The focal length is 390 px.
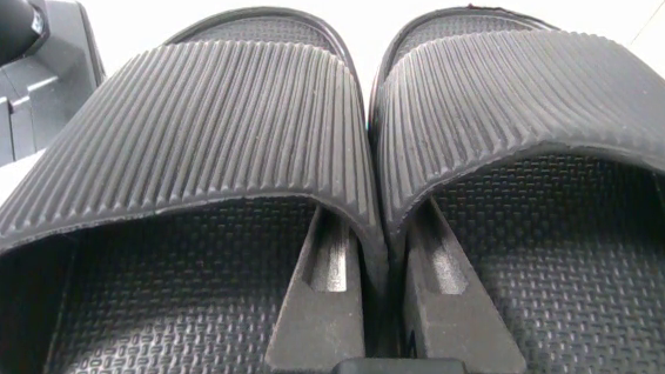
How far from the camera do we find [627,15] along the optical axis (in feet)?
1.247

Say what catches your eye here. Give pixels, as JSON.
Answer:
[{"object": "black slippers", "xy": [254, 137]}]

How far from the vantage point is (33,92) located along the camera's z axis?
1.298 ft

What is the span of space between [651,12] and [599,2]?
4.8cm

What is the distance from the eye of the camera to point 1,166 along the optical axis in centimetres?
37.6

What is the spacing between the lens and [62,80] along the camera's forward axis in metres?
0.402

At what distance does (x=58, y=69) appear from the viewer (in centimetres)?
40.4

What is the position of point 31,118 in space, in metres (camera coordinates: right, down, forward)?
(-0.296, -0.068, 0.389)

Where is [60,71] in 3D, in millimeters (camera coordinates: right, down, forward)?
(-277, -118, 404)

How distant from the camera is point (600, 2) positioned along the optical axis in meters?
0.381

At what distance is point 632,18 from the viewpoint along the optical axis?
380 mm

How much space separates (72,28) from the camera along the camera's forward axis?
1.384 feet
